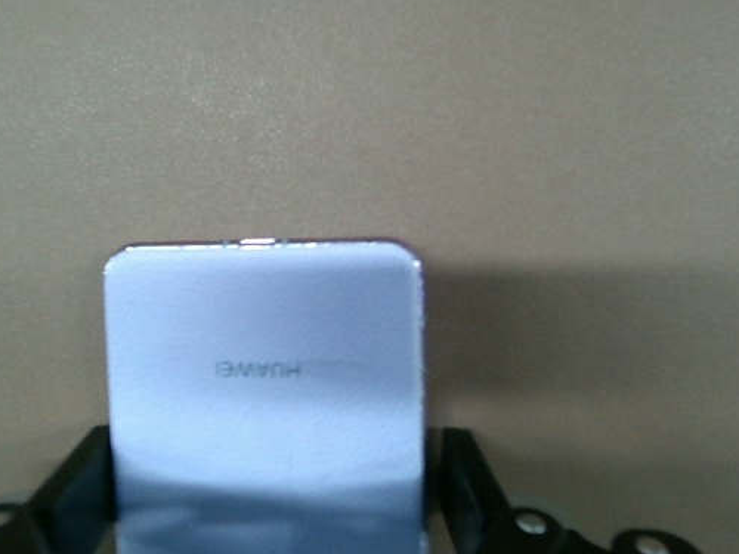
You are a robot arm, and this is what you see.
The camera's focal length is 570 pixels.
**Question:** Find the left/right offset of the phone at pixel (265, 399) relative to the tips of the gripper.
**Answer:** Left: 3 mm.

